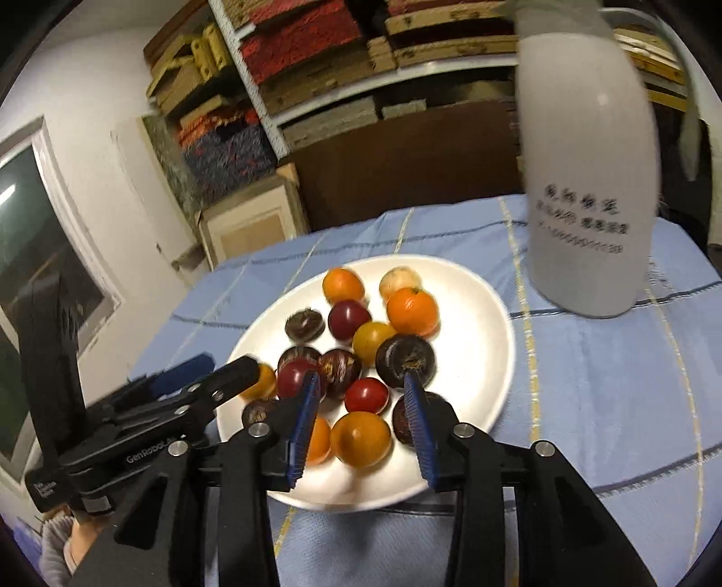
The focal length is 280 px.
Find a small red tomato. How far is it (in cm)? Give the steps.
Position in the image: (367, 394)
Edge pixels: (346, 393), (389, 396)
Span in pixels = √((389 - 346)² + (396 - 393)²) = 43 px
Physical span ≈ 3.0 cm
Depth = focal length × physical span / span in pixels = 280 × 3.0 / 43 = 19.5 cm
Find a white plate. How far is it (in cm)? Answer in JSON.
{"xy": [472, 345], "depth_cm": 20.8}
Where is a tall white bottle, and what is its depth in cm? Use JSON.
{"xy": [577, 258], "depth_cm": 17.2}
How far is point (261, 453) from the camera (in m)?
0.070
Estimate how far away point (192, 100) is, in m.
0.920
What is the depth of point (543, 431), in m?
0.146
